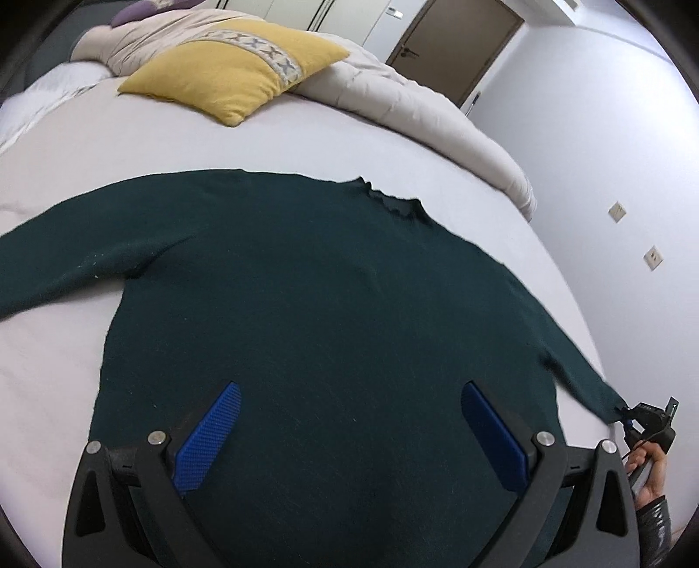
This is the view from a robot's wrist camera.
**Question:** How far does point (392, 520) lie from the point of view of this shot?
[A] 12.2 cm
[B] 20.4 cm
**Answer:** A

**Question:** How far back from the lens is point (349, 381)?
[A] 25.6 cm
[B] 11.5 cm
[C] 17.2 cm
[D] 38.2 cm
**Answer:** C

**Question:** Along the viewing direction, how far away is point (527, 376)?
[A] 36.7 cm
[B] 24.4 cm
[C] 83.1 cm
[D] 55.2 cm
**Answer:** B

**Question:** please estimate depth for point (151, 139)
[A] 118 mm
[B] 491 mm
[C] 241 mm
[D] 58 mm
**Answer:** C

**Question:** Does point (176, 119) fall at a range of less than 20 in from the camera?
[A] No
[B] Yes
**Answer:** B

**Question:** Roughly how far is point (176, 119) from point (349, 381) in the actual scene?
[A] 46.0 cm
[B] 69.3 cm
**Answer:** A

